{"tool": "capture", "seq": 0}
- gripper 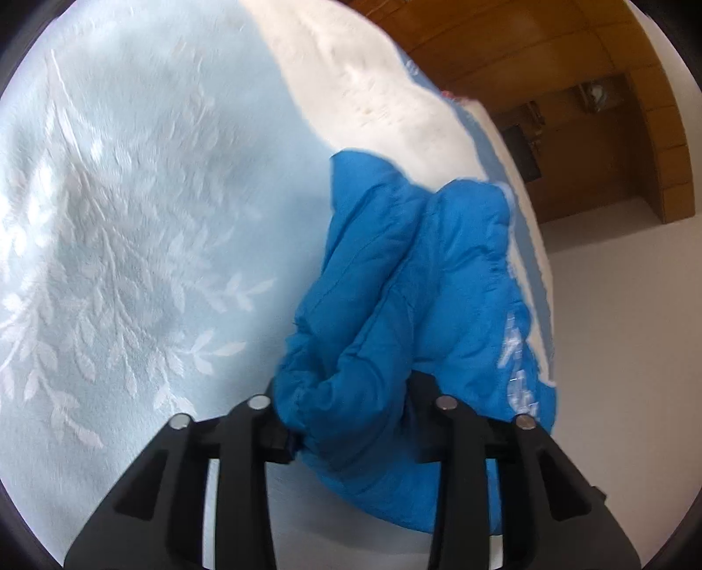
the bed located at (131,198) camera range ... 8 cm
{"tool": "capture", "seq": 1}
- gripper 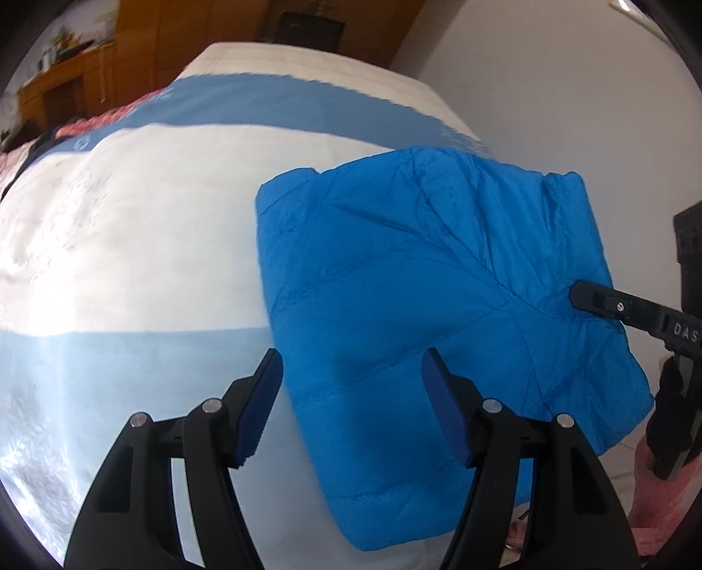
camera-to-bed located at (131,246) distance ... 22 cm
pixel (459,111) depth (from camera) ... 152 cm
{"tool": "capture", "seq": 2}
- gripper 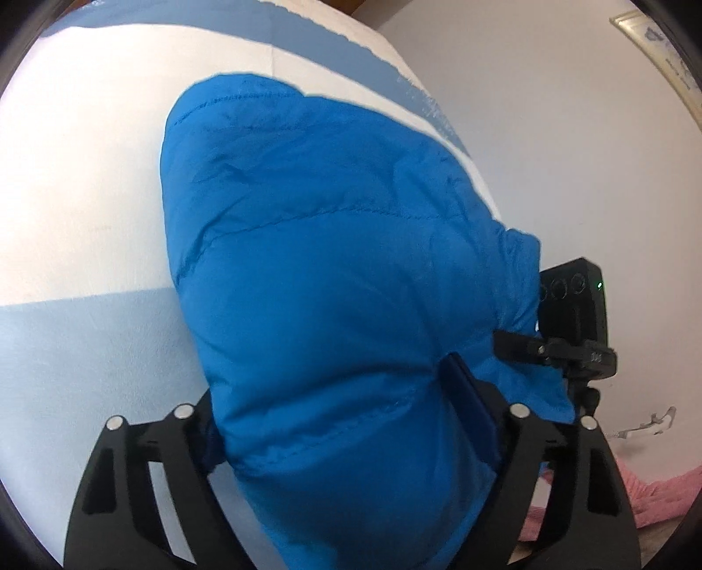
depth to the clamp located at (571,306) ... 17 cm
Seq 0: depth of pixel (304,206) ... 15 cm
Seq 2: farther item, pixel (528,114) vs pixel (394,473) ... Pixel (528,114)
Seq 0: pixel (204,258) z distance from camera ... 11 cm
